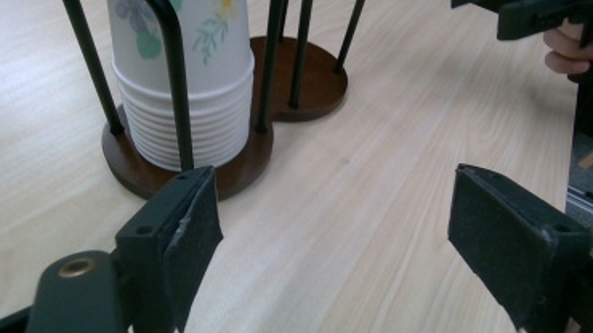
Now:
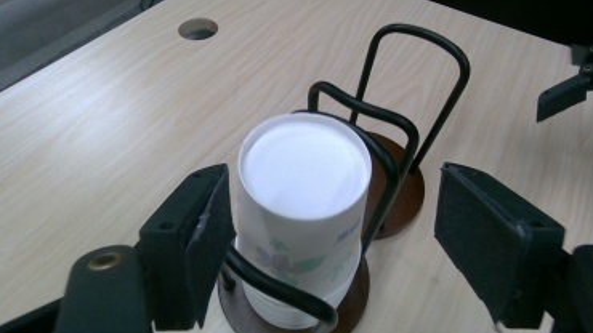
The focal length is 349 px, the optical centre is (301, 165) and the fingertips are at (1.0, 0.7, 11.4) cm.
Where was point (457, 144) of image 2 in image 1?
[387, 67]
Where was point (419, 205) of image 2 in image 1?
[338, 96]
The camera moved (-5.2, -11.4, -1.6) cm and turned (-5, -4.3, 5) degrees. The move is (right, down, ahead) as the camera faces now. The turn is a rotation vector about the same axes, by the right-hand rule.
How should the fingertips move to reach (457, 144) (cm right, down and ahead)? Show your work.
Same point in image 1: (387, 67)
Lens distortion: small
Without the rotation = (387, 67) rotated by (5, 4.3, -5) degrees = (408, 22)
Disparity in y = 22 - 144 = -122 px
Pixels from centre = 22 - 165 = -143 px
Depth = (focal length * move down - pixels from centre * move ahead) / disparity = (349 * (-11.4) - (-143) * (-1.6)) / (-122) = (-3978.6 - 228.8) / (-122) = -4207.4 / (-122) = 34.5 cm
Right of the camera = (x - centre x) * depth / focal length = (457 - 301) * 34.5 / 349 = 15.4 cm
Down from the camera = (y - centre y) * depth / focal length = (144 - 165) * 34.5 / 349 = -2.1 cm
From the fingertips = (right, down, depth) - fingertips = (15.4, -2.1, 34.5) - (1.0, 0.7, 11.4) = (14.4, -2.8, 23.1) cm
Would the fingertips close on that exact spot? no
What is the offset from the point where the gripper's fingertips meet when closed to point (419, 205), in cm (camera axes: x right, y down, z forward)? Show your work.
Same point in image 1: (338, 96)
Lens distortion: small
Without the rotation = (338, 96) rotated by (5, 4.3, -5) degrees = (358, 59)
Disparity in y = 59 - 205 = -146 px
Pixels from centre = 59 - 165 = -106 px
Depth = (focal length * move down - pixels from centre * move ahead) / disparity = (349 * (-11.4) - (-106) * (-1.6)) / (-146) = (-3978.6 - 169.6) / (-146) = -4148.2 / (-146) = 28.4 cm
Right of the camera = (x - centre x) * depth / focal length = (419 - 301) * 28.4 / 349 = 9.6 cm
Down from the camera = (y - centre y) * depth / focal length = (205 - 165) * 28.4 / 349 = 3.3 cm
From the fingertips = (right, down, depth) - fingertips = (9.6, 3.3, 28.4) - (1.0, 0.7, 11.4) = (8.6, 2.6, 17.0) cm
Would the fingertips close on that exact spot? no
